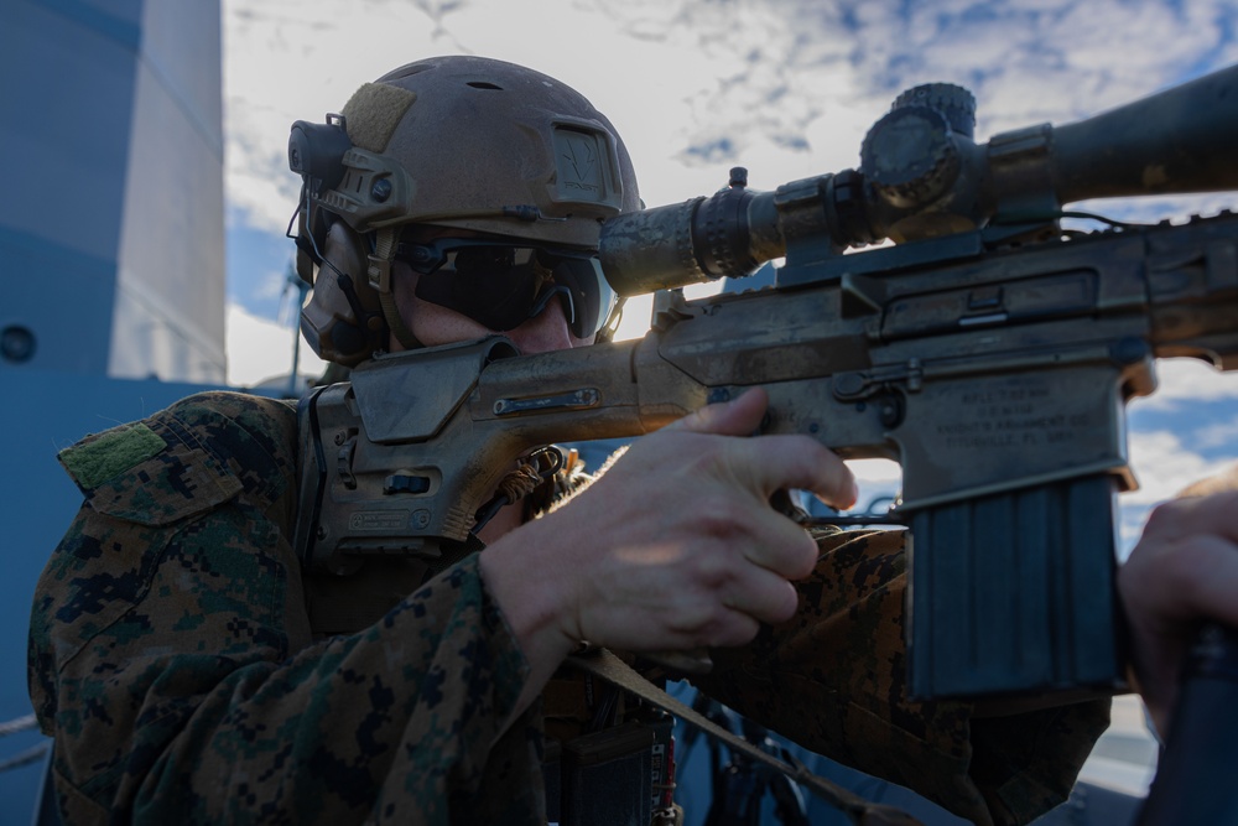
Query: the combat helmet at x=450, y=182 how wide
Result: 21.6 centimeters
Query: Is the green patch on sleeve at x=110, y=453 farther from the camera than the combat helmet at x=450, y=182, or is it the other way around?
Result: The combat helmet
